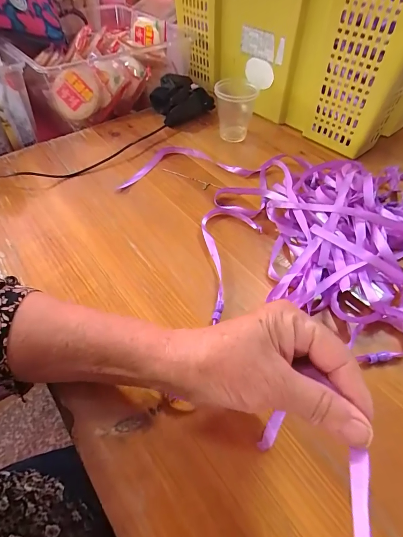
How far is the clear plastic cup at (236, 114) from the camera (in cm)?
48.9
